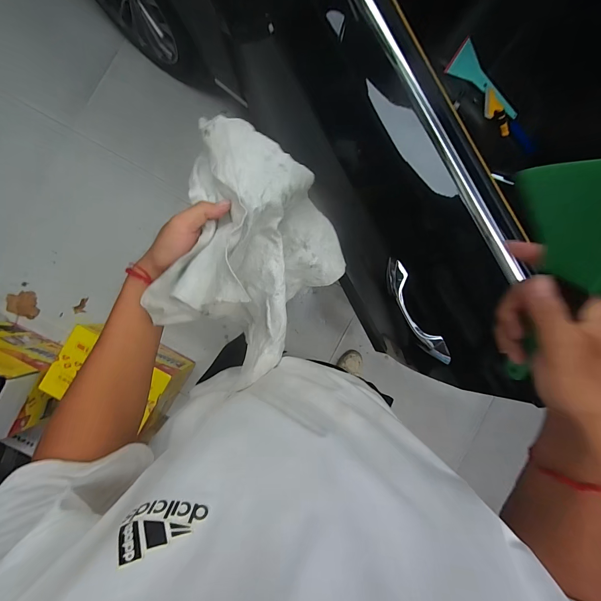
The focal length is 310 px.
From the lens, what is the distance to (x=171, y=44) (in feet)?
3.822

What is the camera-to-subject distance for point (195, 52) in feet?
3.578

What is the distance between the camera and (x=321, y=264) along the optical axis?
1.560 ft

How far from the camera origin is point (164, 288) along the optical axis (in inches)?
13.52

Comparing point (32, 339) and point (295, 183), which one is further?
point (32, 339)

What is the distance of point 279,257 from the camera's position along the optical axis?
0.405 meters

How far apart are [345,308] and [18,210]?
156.1 cm

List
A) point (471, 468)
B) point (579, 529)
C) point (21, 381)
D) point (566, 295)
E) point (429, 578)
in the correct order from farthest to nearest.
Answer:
point (471, 468) → point (21, 381) → point (579, 529) → point (566, 295) → point (429, 578)

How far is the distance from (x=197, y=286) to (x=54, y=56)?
1.793m

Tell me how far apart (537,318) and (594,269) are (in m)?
0.050

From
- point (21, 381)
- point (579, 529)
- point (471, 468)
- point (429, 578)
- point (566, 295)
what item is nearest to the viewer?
point (429, 578)

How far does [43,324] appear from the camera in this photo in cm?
137.7

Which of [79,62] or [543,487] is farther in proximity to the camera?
[79,62]

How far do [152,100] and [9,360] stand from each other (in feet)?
4.018

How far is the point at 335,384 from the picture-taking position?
35.4 cm

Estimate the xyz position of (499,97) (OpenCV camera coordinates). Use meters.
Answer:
(0.614, -0.626, 0.947)

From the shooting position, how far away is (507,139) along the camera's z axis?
0.993 m

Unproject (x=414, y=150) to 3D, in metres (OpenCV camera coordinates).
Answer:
(0.191, -0.252, 0.514)

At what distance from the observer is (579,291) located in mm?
225

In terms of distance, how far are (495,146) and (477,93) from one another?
0.175m

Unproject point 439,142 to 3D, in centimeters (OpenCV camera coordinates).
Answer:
(21.9, -24.9, 48.5)

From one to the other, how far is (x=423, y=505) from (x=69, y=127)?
184.4 cm

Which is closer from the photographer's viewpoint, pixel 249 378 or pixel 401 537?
pixel 401 537
